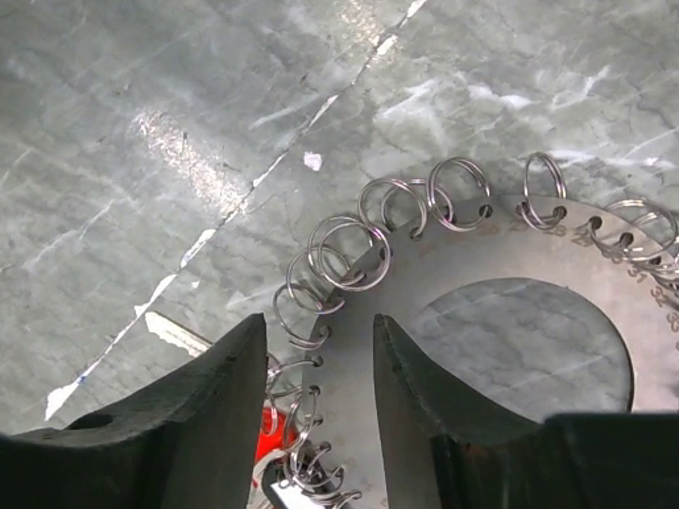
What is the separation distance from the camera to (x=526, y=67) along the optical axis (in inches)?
6.17

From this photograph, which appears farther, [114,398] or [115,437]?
[114,398]

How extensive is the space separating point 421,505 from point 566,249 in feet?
0.415

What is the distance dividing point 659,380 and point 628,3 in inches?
4.77

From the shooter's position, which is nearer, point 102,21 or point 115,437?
point 115,437

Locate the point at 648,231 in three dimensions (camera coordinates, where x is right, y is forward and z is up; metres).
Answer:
(0.098, 0.165, 0.007)

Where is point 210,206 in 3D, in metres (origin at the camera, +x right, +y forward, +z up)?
(-0.044, 0.178, 0.016)

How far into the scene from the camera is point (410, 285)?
177mm

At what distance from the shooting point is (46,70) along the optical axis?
172 mm

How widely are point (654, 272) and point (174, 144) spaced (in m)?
0.163

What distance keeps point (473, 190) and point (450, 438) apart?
0.386 ft

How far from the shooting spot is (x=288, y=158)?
0.171 m

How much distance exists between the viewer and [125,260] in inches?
7.31

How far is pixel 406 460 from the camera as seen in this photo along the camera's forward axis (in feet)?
0.254

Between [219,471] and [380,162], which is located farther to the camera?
[380,162]

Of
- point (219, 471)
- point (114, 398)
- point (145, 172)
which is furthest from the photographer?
point (114, 398)

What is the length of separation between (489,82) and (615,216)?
5.8 centimetres

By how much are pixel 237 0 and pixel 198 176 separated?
0.057 meters

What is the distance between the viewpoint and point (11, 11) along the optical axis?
0.169 meters

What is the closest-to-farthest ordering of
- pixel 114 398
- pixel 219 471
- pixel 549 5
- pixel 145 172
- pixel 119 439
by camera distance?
pixel 119 439
pixel 219 471
pixel 549 5
pixel 145 172
pixel 114 398

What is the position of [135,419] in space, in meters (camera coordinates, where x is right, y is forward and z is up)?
(-0.030, 0.075, -0.024)

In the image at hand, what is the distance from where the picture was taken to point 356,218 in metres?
0.173

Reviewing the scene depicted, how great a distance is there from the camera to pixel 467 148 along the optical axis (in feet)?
0.539
